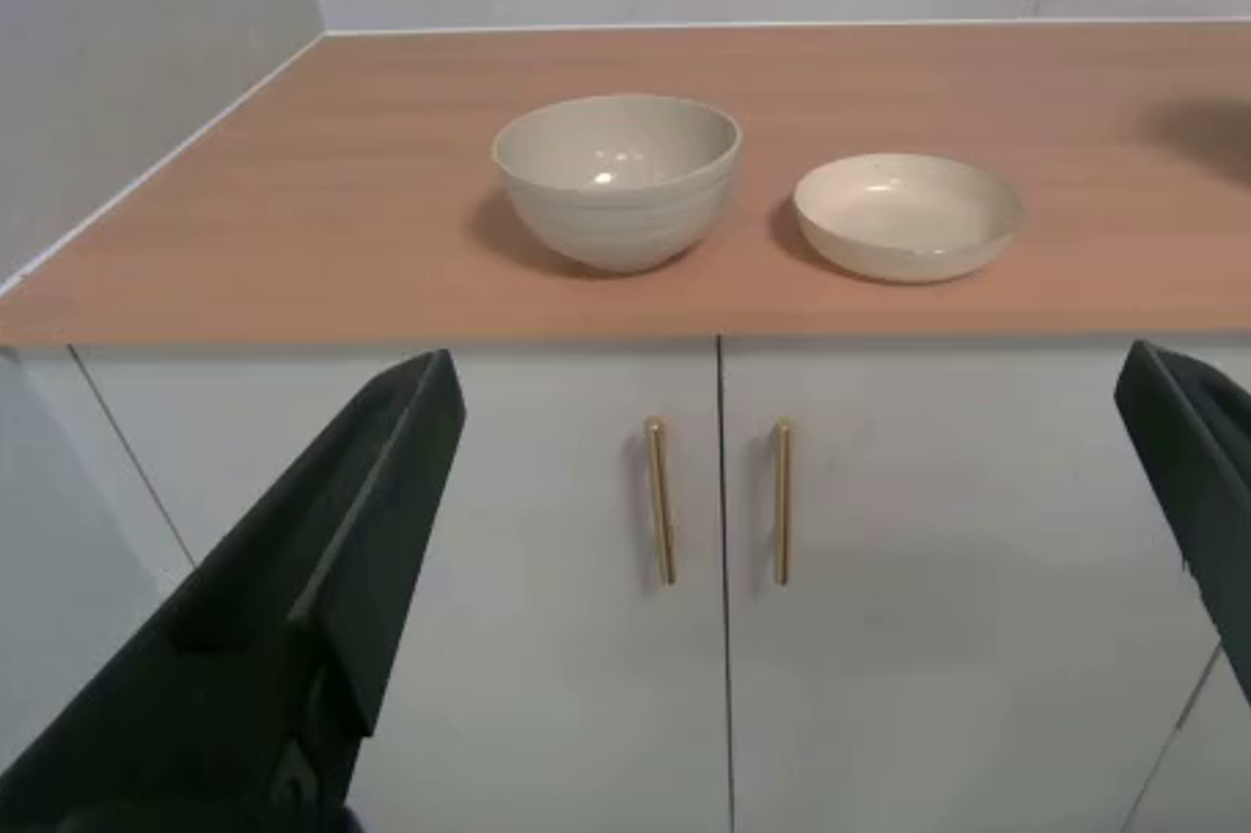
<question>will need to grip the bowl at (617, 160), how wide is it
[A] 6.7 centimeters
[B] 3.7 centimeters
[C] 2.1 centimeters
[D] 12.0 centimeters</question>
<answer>D</answer>
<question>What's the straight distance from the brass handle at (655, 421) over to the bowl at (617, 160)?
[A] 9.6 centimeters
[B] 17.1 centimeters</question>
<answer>B</answer>
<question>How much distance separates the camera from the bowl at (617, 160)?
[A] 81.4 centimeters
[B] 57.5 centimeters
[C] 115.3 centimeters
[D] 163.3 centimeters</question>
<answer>B</answer>
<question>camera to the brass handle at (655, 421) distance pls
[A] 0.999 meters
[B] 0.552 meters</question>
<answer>B</answer>
